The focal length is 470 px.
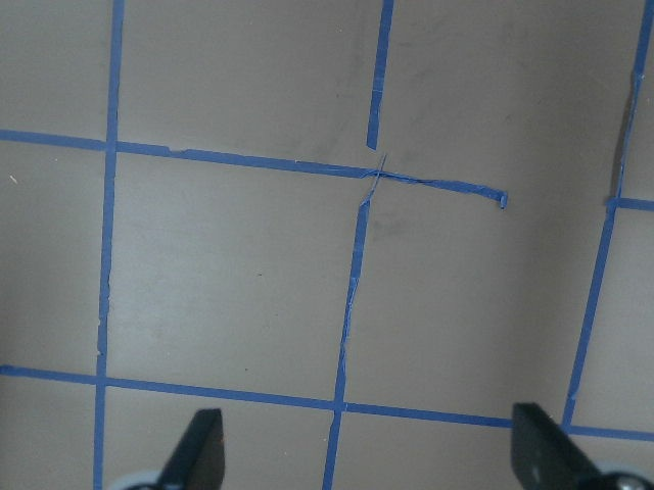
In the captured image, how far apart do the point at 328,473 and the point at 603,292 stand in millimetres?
342

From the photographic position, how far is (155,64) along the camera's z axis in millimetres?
437

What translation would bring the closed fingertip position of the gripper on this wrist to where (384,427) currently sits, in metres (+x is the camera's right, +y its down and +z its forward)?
(0.044, 0.136, 0.338)

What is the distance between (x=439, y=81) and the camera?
44.0 centimetres

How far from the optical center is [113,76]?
438mm

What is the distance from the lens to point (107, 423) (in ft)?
1.639

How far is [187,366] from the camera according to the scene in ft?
1.602

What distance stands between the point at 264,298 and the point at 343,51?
0.249 meters

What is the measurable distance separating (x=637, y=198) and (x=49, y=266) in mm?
583

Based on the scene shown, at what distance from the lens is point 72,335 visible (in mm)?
484

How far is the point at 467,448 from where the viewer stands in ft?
1.646

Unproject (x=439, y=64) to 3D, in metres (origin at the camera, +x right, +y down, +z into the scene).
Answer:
(0.099, -0.164, 0.437)

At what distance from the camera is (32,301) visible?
0.478 meters

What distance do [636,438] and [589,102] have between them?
355 mm

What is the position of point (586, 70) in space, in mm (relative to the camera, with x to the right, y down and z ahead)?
(235, -159, 437)

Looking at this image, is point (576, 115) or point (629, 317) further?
point (629, 317)

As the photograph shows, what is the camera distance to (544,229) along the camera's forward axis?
0.462 meters

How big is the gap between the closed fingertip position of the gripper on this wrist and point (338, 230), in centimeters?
31.2

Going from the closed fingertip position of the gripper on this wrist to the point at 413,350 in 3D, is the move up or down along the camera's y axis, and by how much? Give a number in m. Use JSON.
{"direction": "down", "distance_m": 0.052}

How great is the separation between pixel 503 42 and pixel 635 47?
4.82 inches

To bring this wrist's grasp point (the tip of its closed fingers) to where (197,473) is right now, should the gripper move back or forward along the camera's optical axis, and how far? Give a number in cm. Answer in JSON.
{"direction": "back", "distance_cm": 4.2}

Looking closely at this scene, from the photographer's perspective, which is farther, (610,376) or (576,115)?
(610,376)

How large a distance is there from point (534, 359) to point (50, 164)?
0.518m

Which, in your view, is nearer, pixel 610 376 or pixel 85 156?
pixel 85 156

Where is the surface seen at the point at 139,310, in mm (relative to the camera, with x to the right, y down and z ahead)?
(-196, 70, 479)
